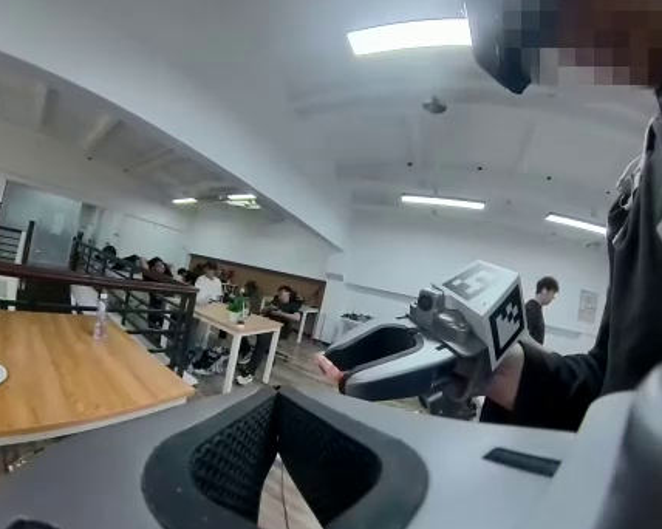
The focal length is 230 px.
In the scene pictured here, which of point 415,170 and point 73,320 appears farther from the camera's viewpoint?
point 415,170

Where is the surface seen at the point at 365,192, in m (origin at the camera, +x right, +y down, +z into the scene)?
(0.571, -1.141, 3.746)

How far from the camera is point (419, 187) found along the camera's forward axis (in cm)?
330.8

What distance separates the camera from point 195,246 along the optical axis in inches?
195.68

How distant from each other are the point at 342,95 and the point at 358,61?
389 mm

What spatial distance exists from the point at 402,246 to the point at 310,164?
199.2cm

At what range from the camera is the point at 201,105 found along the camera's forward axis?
1282 mm

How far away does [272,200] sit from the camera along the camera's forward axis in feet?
6.94

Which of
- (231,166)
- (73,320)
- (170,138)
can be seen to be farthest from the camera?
(231,166)

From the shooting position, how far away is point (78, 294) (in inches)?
107.49

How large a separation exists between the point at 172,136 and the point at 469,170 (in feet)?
10.21

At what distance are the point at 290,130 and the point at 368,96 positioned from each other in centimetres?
83.4

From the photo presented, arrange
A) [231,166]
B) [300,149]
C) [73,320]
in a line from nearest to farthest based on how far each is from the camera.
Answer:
[73,320], [231,166], [300,149]

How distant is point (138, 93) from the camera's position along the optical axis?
34.46 inches

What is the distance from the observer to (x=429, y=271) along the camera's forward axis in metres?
3.65

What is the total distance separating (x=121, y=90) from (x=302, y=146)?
187.8 centimetres

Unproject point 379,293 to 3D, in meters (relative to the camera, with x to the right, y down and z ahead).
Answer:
(0.801, 0.463, 3.885)

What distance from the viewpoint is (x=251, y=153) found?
1783 mm

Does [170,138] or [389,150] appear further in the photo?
[389,150]

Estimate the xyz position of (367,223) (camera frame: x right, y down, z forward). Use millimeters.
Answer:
(619, -689, 4015)

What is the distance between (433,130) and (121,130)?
4524 mm

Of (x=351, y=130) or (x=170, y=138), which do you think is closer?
(x=170, y=138)

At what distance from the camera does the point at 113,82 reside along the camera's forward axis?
2.396 ft
